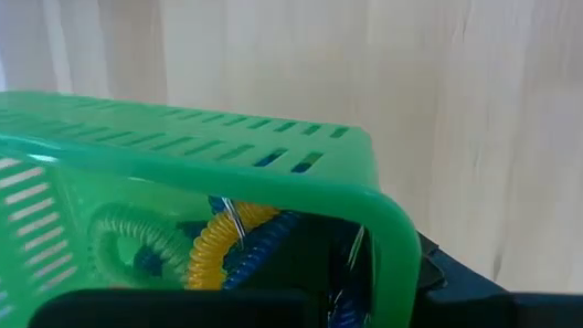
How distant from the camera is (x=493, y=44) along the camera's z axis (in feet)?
0.678

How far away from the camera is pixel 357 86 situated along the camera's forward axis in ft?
0.759

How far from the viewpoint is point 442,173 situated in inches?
9.26

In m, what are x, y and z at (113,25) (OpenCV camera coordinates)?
(-0.125, -0.097, 0.256)

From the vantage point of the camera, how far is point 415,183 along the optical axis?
24.1cm

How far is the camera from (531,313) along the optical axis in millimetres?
34

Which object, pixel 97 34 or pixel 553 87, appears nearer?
pixel 553 87

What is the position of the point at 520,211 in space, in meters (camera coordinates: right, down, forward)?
(0.154, 0.032, 0.231)

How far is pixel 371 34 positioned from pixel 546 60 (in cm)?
10.5

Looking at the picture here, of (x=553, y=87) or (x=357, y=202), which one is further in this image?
(x=553, y=87)

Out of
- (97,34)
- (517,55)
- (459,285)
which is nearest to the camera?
(459,285)

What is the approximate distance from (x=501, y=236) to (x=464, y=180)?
1.93 inches

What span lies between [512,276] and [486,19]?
0.176 metres

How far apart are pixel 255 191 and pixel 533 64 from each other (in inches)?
8.47

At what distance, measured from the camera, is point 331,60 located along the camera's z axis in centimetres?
23.0

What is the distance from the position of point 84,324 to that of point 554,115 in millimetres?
256

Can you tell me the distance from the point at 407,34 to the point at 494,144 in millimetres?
89

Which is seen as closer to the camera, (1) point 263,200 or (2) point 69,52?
(1) point 263,200

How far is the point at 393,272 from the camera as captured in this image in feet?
0.223

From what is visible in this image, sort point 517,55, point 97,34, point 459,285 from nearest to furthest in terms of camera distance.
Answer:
point 459,285, point 517,55, point 97,34

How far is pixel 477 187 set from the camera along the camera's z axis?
0.763 ft

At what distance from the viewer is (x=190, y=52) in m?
0.249

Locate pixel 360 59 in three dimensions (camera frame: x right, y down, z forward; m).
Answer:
(0.044, -0.067, 0.226)
